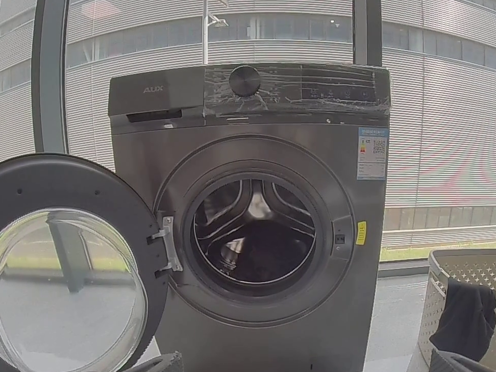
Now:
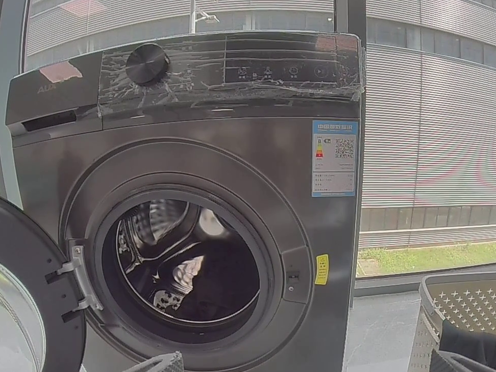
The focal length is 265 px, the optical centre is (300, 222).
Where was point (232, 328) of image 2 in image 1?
[284, 286]
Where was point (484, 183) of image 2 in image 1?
[481, 179]
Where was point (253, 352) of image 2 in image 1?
[304, 303]
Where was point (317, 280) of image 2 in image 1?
[357, 241]
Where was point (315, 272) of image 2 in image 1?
[356, 235]
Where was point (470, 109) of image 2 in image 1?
[469, 114]
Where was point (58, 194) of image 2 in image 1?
[157, 174]
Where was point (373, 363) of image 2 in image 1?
[389, 329]
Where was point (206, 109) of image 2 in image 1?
[287, 116]
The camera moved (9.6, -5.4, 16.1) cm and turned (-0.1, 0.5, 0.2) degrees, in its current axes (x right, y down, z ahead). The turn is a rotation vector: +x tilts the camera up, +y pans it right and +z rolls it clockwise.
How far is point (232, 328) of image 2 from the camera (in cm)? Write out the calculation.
In image 1: (284, 286)
Lens distortion: too large to triangulate
Estimated depth ≈ 48.3 cm
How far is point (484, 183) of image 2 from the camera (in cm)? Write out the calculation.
In image 1: (481, 179)
Lens distortion: too large to triangulate
Estimated depth ≈ 111.8 cm
